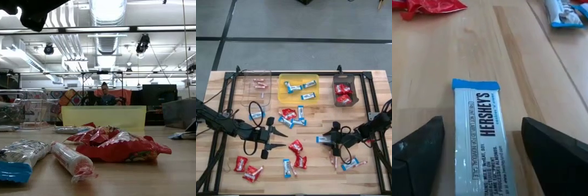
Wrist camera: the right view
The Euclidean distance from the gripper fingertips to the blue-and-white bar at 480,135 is 0.007 meters.
